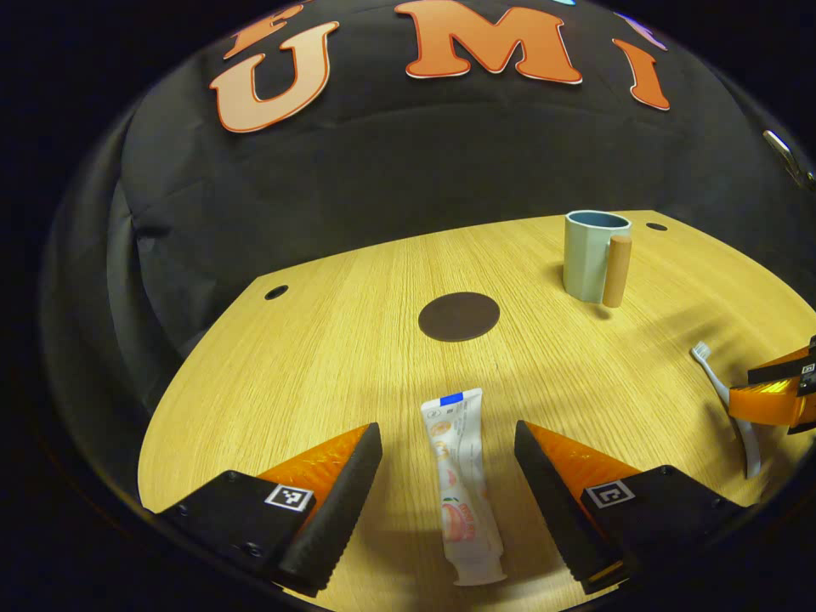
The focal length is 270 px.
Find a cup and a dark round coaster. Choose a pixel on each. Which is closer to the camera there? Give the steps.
Cup: pixel (592, 226), depth ≈ 24.8 cm
Dark round coaster: pixel (459, 315), depth ≈ 32.6 cm
Depths: 24.8 < 32.6
Closer to the camera: cup
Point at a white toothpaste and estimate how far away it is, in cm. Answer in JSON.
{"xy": [451, 413], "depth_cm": 19.2}
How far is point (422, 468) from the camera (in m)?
0.172
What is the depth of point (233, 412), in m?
0.234
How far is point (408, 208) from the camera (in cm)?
55.9
